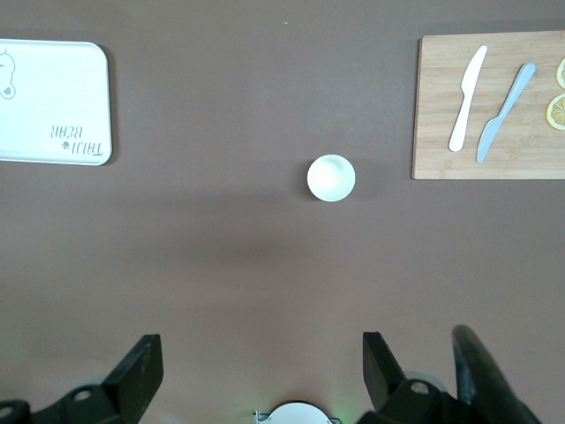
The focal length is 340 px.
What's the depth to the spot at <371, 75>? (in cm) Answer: 59.4
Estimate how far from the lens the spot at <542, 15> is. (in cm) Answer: 55.5
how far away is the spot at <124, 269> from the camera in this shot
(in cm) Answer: 70.3
